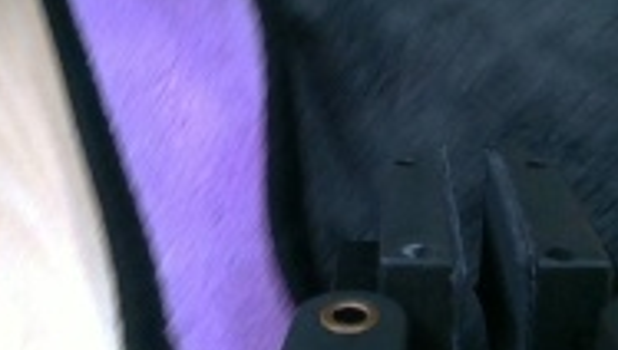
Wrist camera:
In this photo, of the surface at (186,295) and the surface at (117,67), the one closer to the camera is the surface at (186,295).
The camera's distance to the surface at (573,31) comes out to 0.153 m.
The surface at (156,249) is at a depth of 0.163 m.
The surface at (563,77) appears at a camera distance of 0.145 m.
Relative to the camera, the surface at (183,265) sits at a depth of 0.155 m.
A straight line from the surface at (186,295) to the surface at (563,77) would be 0.090 m long.
